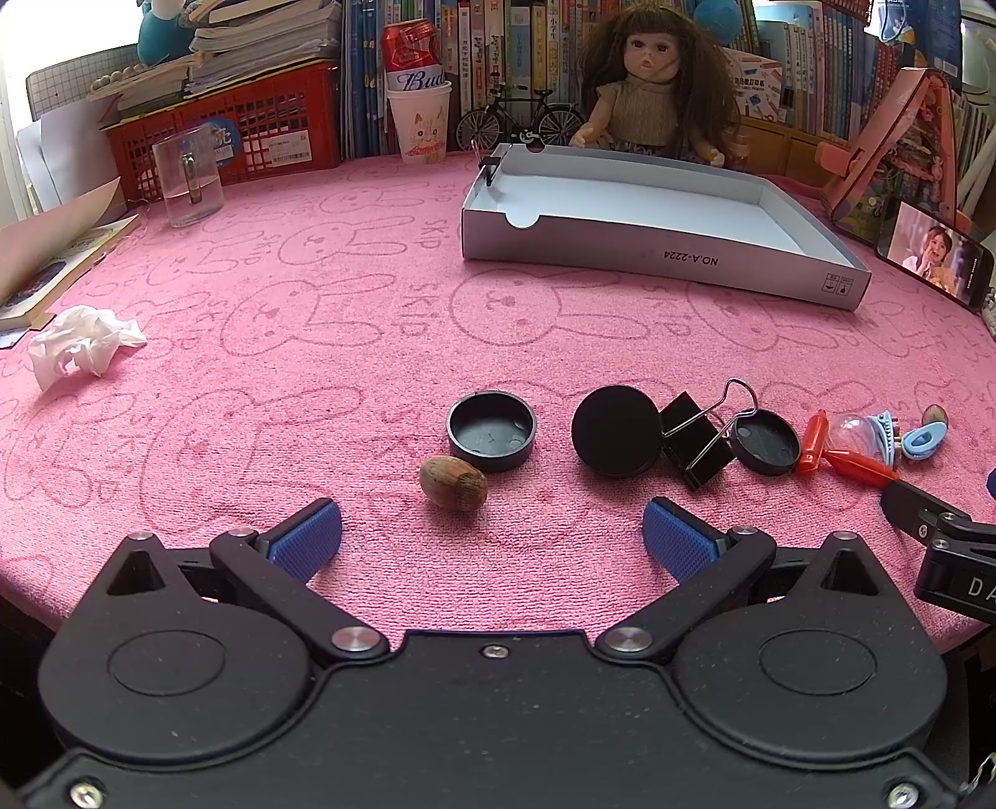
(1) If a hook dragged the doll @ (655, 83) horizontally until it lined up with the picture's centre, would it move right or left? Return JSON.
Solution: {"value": "left"}
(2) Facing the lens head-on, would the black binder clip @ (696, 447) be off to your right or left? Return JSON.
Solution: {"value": "left"}
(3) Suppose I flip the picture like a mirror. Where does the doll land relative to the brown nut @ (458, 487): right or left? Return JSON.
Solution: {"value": "left"}
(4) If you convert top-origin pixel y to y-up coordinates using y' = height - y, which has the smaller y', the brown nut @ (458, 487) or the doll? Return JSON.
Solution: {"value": "the brown nut"}
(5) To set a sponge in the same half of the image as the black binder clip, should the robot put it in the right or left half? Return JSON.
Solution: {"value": "right"}
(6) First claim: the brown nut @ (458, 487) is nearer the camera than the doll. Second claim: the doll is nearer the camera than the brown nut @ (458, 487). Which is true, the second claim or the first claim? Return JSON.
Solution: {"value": "the first claim"}
